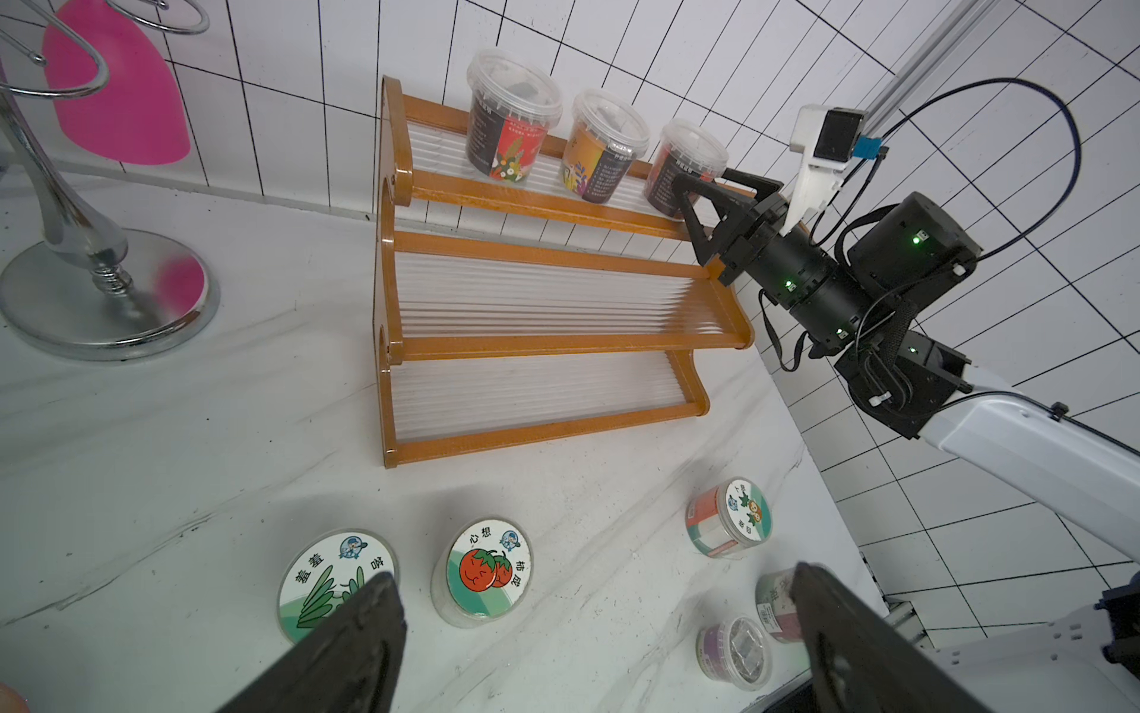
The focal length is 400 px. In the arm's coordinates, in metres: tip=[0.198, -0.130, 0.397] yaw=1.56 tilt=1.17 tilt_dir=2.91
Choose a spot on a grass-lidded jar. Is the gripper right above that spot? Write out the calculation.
Grass-lidded jar: pixel (335, 586)
Where the gripper would land: (402, 657)
Gap right in the picture ≈ -0.067 m
Gap up in the picture ≈ 0.037 m
Picture right, in the arm's axes = (cos(yaw), sin(yaw)) = (cos(1.56), sin(1.56)) = (0.011, 1.000)
Picture up, in the arm's axes = (-sin(yaw), cos(yaw)) = (-1.000, 0.011)
Move = gap right * picture right + gap up * picture up = -0.067 * (0.011, 1.000) + 0.037 * (-1.000, 0.011) = (-0.038, -0.067) m
New position = tip + move = (0.198, -0.130) + (-0.038, -0.067) = (0.160, -0.197) m
Length of the move = sqrt((-0.038)^2 + (-0.067)^2) = 0.077 m
Lined up (within 0.02 m)? 0.077 >= 0.02, so no
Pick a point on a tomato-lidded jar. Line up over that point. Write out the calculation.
Tomato-lidded jar: pixel (486, 570)
Where the gripper would land: (402, 657)
Gap right in the picture ≈ 0.045 m
Gap up in the picture ≈ 0.056 m
Picture right, in the arm's axes = (cos(yaw), sin(yaw)) = (cos(1.56), sin(1.56)) = (0.011, 1.000)
Picture up, in the arm's axes = (-sin(yaw), cos(yaw)) = (-1.000, 0.011)
Move = gap right * picture right + gap up * picture up = 0.045 * (0.011, 1.000) + 0.056 * (-1.000, 0.011) = (-0.056, 0.046) m
New position = tip + move = (0.198, -0.130) + (-0.056, 0.046) = (0.142, -0.084) m
Length of the move = sqrt((-0.056)^2 + 0.046^2) = 0.072 m
Already lined up (within 0.02 m)? 0.072 >= 0.02, so no
